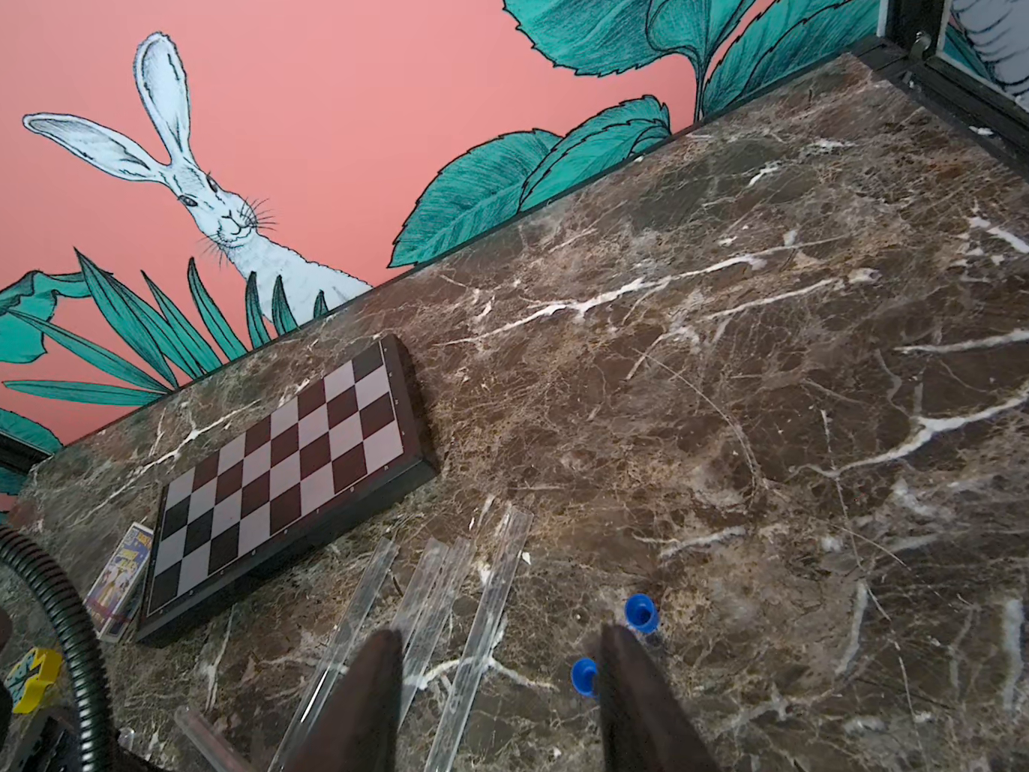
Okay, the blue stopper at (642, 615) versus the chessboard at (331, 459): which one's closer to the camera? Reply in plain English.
the blue stopper

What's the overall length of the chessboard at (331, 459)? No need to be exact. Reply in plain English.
Estimated 28 centimeters.

